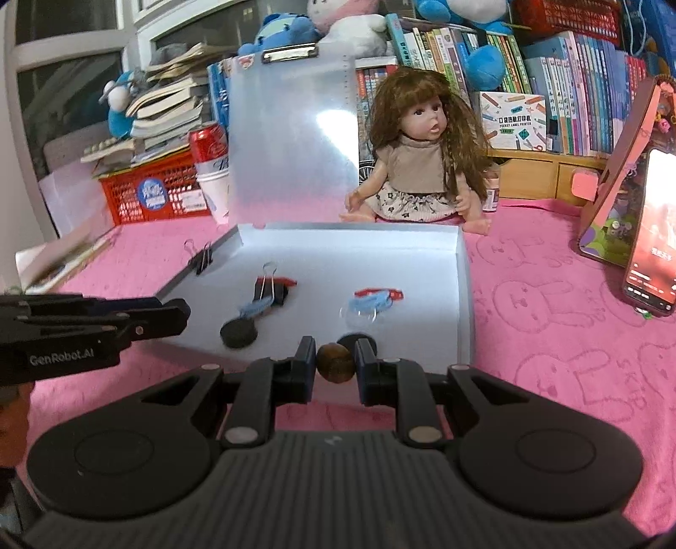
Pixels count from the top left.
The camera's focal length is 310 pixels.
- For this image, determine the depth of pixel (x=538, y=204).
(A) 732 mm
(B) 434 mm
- B
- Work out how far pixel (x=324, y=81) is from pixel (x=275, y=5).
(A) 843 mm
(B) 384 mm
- B
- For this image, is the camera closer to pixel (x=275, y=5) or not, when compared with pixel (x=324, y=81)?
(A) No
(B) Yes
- A
